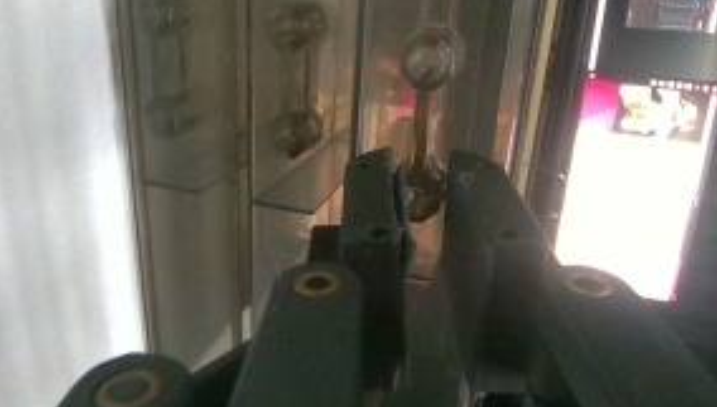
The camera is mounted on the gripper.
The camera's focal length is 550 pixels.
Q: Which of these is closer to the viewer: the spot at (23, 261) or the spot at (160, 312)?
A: the spot at (23, 261)
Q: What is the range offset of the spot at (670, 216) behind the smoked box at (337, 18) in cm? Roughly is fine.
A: 153 cm
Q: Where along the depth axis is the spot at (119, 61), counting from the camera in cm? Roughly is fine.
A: 14 cm
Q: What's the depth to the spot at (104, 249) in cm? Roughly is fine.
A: 15 cm
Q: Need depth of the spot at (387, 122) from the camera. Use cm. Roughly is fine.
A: 11 cm
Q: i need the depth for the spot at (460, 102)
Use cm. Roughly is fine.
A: 11 cm
